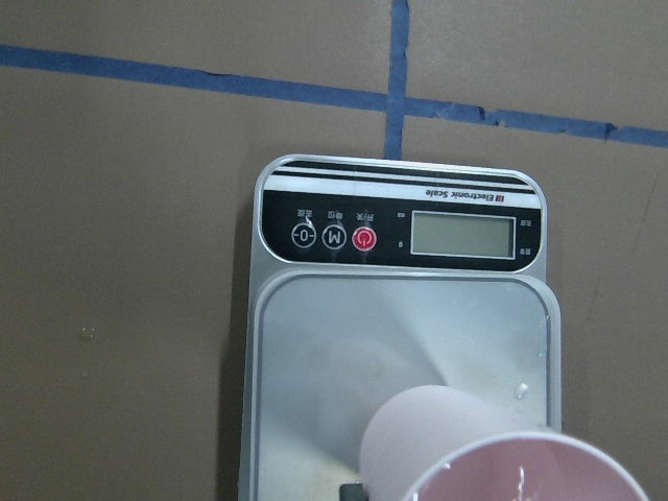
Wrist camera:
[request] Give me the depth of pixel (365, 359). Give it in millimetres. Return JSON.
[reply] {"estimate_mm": 220}
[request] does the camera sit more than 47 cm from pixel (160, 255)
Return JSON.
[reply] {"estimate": false}
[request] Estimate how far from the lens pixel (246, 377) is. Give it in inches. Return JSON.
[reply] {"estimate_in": 9}
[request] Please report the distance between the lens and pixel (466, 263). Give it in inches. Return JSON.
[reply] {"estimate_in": 10}
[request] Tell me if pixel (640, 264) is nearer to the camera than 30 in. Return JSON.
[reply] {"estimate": true}
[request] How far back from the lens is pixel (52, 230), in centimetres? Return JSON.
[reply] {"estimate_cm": 23}
